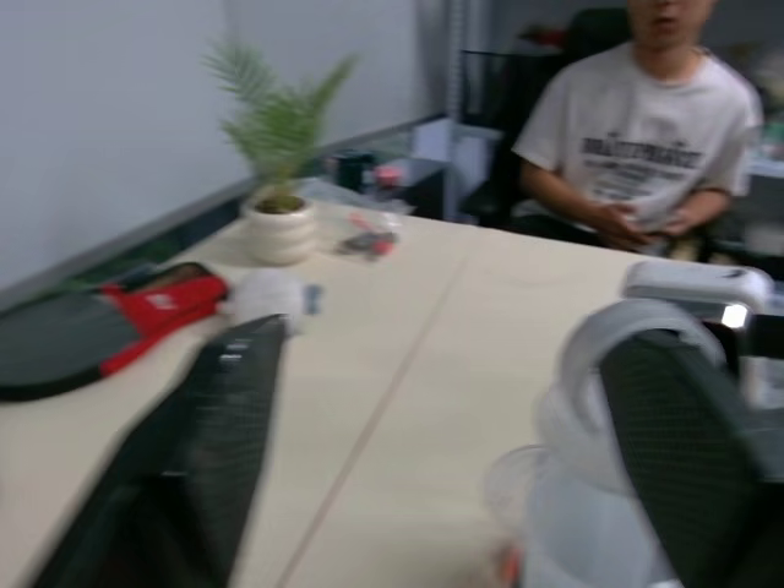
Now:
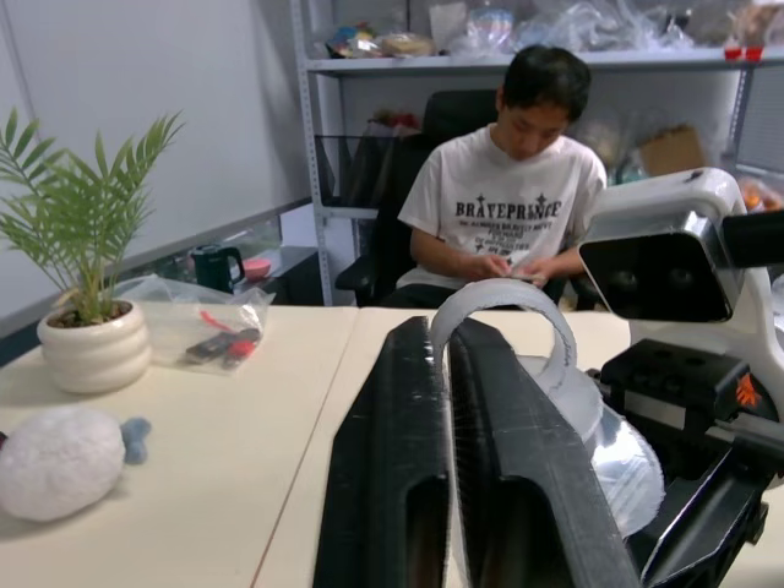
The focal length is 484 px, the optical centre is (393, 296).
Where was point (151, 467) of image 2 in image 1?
[319, 320]
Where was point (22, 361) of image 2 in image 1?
[229, 234]
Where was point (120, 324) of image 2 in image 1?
[299, 215]
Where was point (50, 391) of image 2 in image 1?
[247, 257]
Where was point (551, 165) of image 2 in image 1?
[702, 109]
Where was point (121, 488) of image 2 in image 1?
[301, 329]
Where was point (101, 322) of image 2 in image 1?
[287, 212]
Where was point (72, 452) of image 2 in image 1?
[278, 298]
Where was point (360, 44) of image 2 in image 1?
out of view
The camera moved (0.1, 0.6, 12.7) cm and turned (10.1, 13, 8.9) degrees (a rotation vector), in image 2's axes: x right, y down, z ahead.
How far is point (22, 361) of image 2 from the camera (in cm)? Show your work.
In image 1: (229, 234)
Lens distortion: small
With the camera's turn undone = (229, 234) rotated by (-10.1, -13, -8.9) degrees = (93, 356)
Parallax in x = 93 - 22 = 71 px
Pixels from centre = 93 - 393 = -300 px
Depth = (focal length × move right - pixels from centre × move ahead) / parallax = (484 × 0.1 - (-300) × 12.7) / 71 = (48.4 - (-3810)) / 71 = 3858.4 / 71 = 54.3 cm
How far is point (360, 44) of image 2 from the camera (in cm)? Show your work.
In image 1: out of view, so can't triangulate
Depth by eye ≈ 150.7 cm
